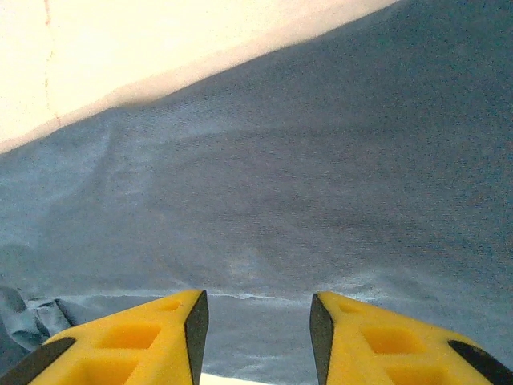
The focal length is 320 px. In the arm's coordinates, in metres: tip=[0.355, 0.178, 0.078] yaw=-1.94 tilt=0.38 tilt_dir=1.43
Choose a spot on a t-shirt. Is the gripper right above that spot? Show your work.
T-shirt: pixel (280, 176)
Spot straight below the gripper: (308, 200)
Offset right in the image: about -0.013 m
Offset up in the image: about 0.010 m
Image right, in the arm's axes = (cos(yaw), sin(yaw)) = (cos(-1.94), sin(-1.94)) = (-0.361, -0.933)
Image up, in the arm's axes = (-sin(yaw), cos(yaw)) = (0.933, -0.361)
Move = offset right * image right + offset up * image up = -0.013 * (-0.361, -0.933) + 0.010 * (0.933, -0.361) = (0.014, 0.009) m
New position = tip + move = (0.355, 0.178) + (0.014, 0.009) = (0.369, 0.187) m
Length of the move = sqrt(0.014^2 + 0.009^2) = 0.017 m
Lined up (within 0.02 m)? 0.017 < 0.02, so yes
